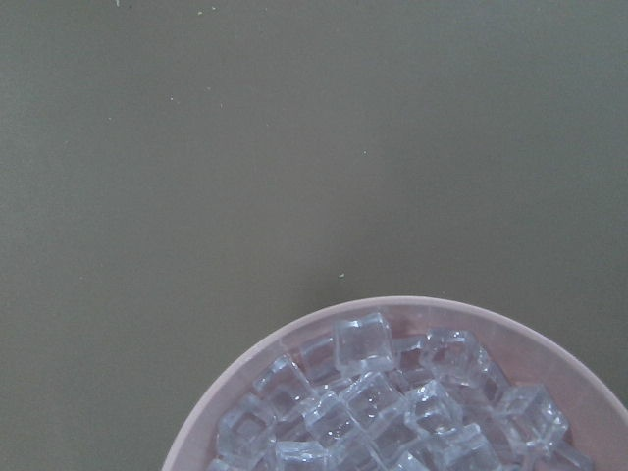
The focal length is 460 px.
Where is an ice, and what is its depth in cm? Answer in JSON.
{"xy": [363, 342], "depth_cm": 19.5}
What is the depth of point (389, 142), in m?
0.29
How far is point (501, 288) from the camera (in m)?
0.27
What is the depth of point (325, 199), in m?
0.29
